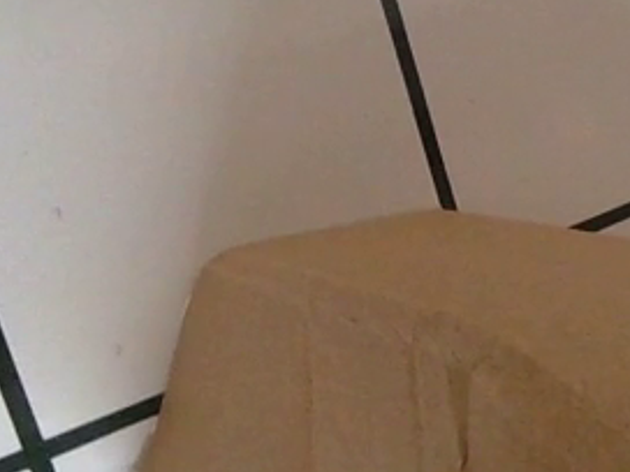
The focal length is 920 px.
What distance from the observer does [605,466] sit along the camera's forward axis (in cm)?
6.6

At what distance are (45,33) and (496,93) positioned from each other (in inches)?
3.97

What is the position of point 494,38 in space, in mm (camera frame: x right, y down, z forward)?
(43, -48, 216)

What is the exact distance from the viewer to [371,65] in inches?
8.15

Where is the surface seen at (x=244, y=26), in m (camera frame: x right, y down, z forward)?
(-0.015, -0.045, 0.198)

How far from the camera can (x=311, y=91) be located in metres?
0.203

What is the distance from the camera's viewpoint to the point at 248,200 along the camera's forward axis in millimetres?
201

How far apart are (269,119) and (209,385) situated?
6.0 cm

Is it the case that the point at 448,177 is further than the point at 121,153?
Yes

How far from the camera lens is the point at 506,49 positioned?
217mm

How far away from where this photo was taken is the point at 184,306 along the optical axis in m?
0.198

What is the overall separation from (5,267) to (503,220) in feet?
0.317

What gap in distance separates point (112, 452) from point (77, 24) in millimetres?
86

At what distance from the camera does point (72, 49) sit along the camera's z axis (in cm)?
18.8

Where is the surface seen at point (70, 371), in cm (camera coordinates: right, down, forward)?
(-4.7, 2.6, 19.2)

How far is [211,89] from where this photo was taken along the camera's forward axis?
0.646ft

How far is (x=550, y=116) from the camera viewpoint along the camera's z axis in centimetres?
22.2

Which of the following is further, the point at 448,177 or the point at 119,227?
the point at 448,177

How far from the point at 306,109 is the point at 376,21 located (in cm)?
2.6

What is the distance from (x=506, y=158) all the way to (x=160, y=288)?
0.086 m

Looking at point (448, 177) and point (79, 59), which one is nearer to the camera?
point (79, 59)
